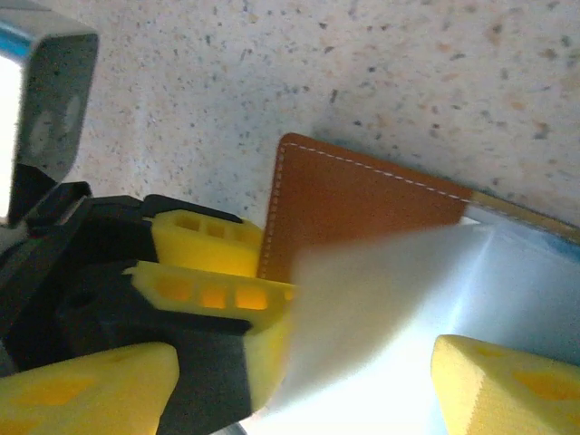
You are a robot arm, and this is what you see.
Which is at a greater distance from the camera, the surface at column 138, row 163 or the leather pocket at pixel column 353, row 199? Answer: The surface at column 138, row 163.
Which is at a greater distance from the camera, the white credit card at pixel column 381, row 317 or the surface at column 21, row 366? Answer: The white credit card at pixel column 381, row 317.
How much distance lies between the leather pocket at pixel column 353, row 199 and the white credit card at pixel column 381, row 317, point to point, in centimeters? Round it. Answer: 4 centimeters.
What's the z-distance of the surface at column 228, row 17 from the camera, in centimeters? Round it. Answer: 14 centimeters.
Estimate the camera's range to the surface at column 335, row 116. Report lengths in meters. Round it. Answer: 0.12 meters.
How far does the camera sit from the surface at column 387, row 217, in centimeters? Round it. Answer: 10 centimeters.
